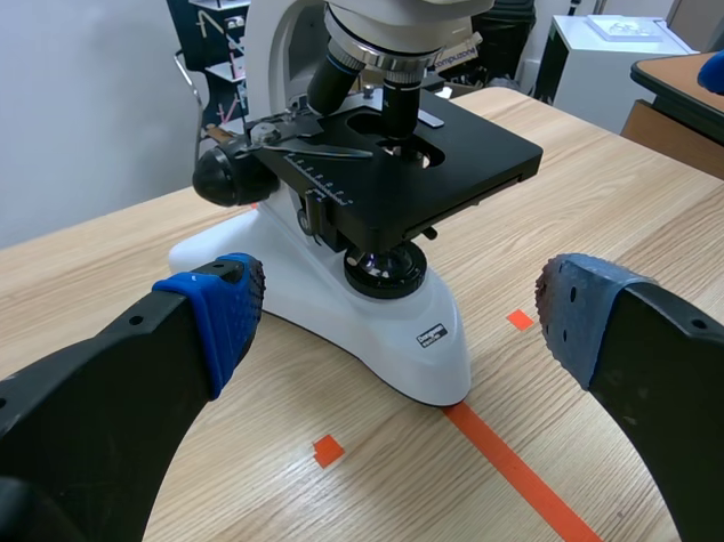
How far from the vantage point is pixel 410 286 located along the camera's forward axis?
0.344 metres

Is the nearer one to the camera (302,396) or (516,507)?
(516,507)

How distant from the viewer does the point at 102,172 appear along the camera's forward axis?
1324 mm

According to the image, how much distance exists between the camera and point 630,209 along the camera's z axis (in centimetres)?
56.2

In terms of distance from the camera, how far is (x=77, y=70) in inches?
45.59

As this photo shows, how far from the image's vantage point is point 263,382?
0.370 m

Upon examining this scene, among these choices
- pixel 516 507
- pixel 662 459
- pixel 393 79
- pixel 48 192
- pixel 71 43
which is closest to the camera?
pixel 662 459

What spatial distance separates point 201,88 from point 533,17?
1902 millimetres

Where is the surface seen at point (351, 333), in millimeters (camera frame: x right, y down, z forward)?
(-9, 50, 355)

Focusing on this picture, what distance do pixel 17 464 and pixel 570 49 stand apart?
225.7 cm

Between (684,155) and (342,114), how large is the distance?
836 mm

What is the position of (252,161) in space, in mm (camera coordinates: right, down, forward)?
(-76, -77, 317)

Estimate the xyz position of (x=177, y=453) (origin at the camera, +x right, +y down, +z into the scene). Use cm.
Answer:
(-13.5, 13.4, 32.5)

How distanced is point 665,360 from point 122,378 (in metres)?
0.099

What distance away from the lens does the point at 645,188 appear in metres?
0.598

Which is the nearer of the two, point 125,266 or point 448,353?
point 448,353

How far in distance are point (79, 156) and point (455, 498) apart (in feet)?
4.466

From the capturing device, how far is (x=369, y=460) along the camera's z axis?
1.062ft

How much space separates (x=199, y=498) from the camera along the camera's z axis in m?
0.303

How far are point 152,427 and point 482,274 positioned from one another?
1.374ft

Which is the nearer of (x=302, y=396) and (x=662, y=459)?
(x=662, y=459)

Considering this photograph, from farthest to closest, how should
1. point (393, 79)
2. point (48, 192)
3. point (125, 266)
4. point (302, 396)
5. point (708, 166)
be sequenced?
point (48, 192)
point (708, 166)
point (125, 266)
point (302, 396)
point (393, 79)

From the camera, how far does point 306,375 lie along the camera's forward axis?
0.375m
